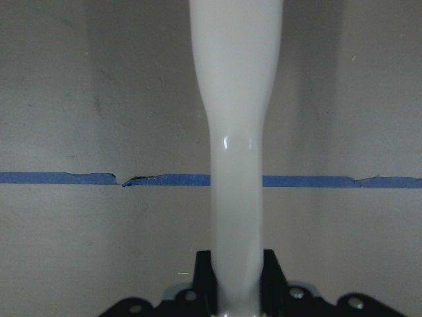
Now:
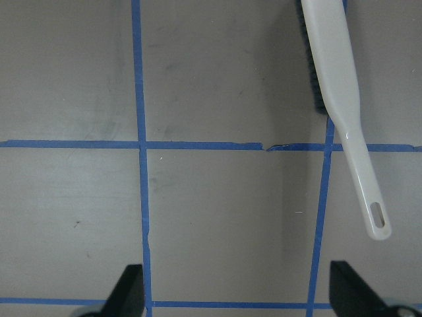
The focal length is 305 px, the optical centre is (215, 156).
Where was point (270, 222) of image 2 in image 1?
[141, 286]
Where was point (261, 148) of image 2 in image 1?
[113, 181]
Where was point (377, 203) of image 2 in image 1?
hidden
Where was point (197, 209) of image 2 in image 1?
[28, 270]
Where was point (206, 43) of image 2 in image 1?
out of view
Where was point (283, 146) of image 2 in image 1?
[148, 179]
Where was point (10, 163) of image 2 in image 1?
out of view
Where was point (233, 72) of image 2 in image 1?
[48, 58]
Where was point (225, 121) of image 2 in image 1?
[49, 139]
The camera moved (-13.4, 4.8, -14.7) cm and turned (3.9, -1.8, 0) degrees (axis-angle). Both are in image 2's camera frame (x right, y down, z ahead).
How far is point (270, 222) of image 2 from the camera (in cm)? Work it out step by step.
Match in image 1: (141, 286)
Lens distortion: small
With the camera's turn undone = (141, 286) rotated by (-3.9, 1.8, 0) degrees = (149, 310)
Disparity in x = 149 - 270 = -121 px
Pixels from centre = 149 - 215 = -66 px
Depth = (focal length · move right - pixels from centre · move ahead) / disparity = (305 · (-13.4) - (-66) · (-14.7)) / (-121) = (-4087 - 970.2) / (-121) = -5057.2 / (-121) = 41.8 cm
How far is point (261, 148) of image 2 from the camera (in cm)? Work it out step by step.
Match in image 1: (113, 181)
Lens distortion: small
With the camera's turn undone = (113, 181) rotated by (-3.9, 1.8, 0) degrees = (123, 202)
Disparity in x = 123 - 261 = -138 px
Pixels from centre = 123 - 215 = -92 px
Depth = (focal length · move right - pixels from centre · move ahead) / disparity = (305 · (-13.4) - (-92) · (-14.7)) / (-138) = (-4087 - 1352.4) / (-138) = -5439.4 / (-138) = 39.4 cm
